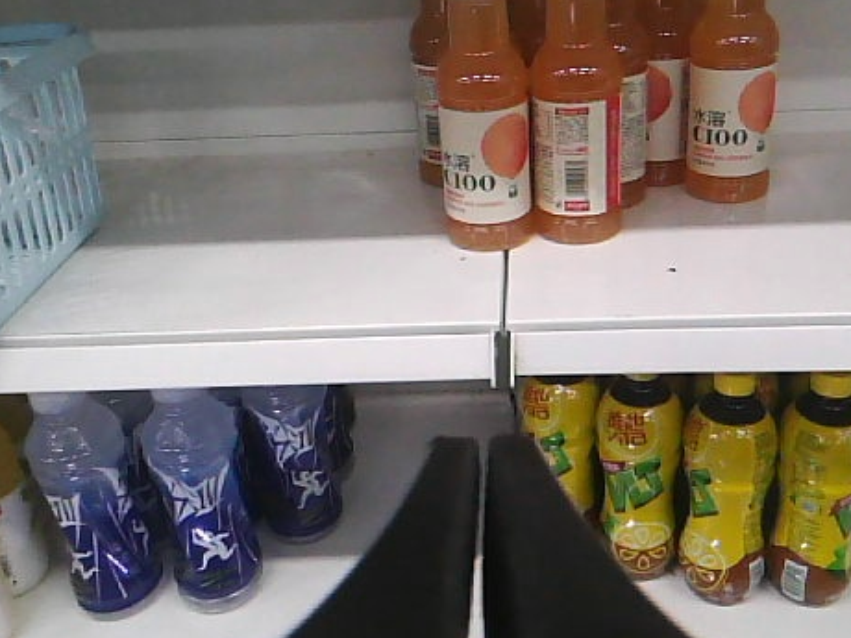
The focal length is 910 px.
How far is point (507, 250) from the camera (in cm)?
65.1
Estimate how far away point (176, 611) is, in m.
0.76
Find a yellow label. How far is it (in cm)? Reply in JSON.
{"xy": [824, 459], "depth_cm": 66.2}
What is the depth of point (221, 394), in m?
0.74
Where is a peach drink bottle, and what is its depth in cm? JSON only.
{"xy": [578, 73], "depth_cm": 60.4}
